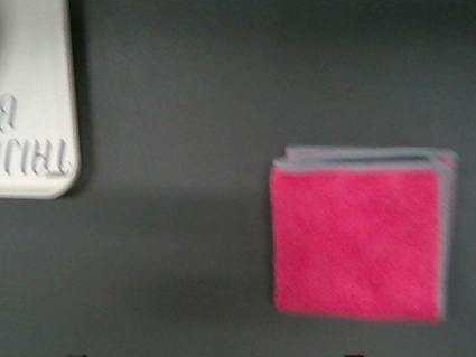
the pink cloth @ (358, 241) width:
12.4cm
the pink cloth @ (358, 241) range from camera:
31.0cm
